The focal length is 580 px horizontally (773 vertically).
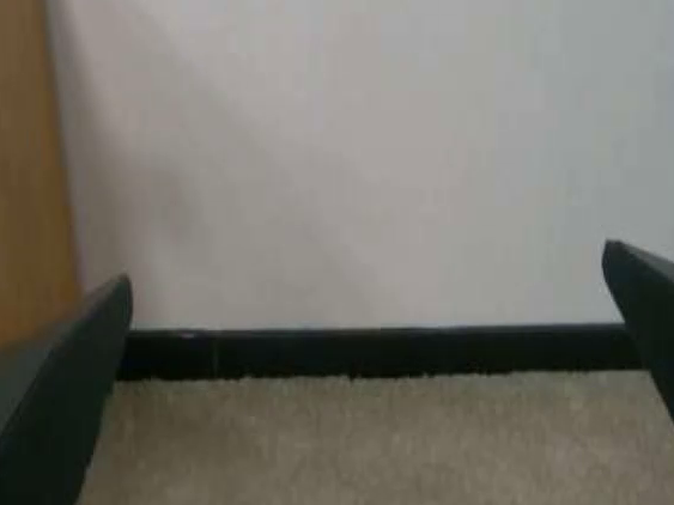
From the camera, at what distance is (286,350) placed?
0.724 m

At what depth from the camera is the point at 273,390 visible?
2.355 feet

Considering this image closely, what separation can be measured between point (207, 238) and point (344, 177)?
168mm

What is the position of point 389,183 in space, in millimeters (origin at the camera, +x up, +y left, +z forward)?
(59, -60, 661)

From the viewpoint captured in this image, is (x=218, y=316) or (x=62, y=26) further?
(x=218, y=316)

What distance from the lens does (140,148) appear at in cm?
63.5

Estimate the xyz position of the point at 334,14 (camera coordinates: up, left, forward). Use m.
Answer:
(0.185, 0.003, 0.596)

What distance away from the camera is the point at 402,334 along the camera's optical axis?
2.366ft

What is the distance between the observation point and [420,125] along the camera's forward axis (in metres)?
0.639

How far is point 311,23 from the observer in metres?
0.598

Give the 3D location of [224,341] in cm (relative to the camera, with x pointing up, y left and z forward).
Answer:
(-8.1, 13.9, 71.8)

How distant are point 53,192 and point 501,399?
0.544 metres

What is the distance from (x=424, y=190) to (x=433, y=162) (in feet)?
0.091

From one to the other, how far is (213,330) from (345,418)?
179 mm

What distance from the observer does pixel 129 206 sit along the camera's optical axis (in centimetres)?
65.8

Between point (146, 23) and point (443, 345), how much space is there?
0.442m

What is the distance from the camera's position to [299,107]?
2.057 ft

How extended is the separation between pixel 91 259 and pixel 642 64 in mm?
640

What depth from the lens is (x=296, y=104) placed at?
627 millimetres
